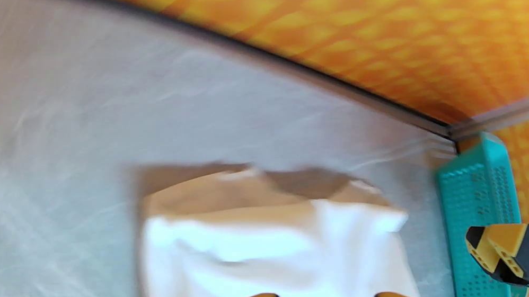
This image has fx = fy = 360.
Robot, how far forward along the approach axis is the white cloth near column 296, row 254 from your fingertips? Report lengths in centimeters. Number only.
13.3
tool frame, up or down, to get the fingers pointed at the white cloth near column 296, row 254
down
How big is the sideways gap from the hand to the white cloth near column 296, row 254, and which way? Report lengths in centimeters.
left by 0.6
